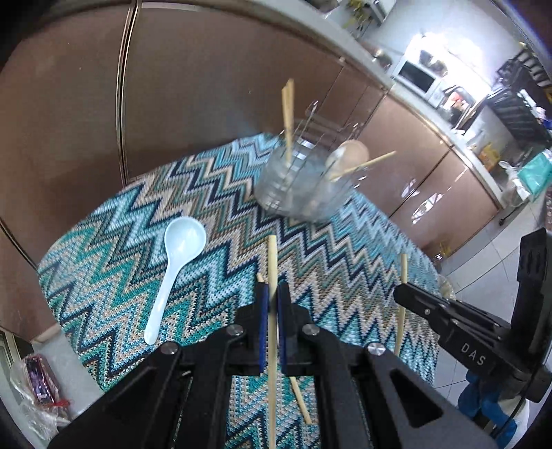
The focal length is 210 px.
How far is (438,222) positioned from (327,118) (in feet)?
2.850

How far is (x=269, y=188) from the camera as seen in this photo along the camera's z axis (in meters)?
0.303

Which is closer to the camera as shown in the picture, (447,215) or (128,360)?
(128,360)

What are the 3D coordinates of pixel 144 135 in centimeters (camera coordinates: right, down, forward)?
(-20.6, -15.4, 26.7)

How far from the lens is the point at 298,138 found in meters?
0.270

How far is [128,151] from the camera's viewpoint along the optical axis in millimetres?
263

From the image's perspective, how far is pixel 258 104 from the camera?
0.398 metres

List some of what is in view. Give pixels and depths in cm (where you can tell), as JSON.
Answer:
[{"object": "pale blue spoon", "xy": [176, 263], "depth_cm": 22.0}, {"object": "blue zigzag cloth", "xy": [138, 242], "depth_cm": 21.8}, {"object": "microwave", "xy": [415, 74]}, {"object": "bamboo chopstick", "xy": [272, 263], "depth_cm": 13.2}, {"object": "clear utensil holder", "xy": [300, 183]}, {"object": "loose chopstick", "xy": [300, 397], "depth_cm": 17.5}]

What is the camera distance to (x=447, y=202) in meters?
0.856

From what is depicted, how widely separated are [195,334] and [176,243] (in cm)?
10.4

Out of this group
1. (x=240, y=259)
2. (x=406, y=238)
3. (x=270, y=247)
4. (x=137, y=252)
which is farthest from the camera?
(x=406, y=238)

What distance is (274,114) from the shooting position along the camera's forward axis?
46.1cm

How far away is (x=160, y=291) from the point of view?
0.191 meters

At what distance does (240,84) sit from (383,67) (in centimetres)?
137.6

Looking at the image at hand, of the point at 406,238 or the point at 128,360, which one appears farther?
the point at 406,238

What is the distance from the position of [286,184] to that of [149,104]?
0.241 metres

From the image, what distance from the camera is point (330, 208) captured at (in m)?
0.330

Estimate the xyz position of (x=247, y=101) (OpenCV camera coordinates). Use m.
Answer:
(-0.052, -0.266, 0.369)
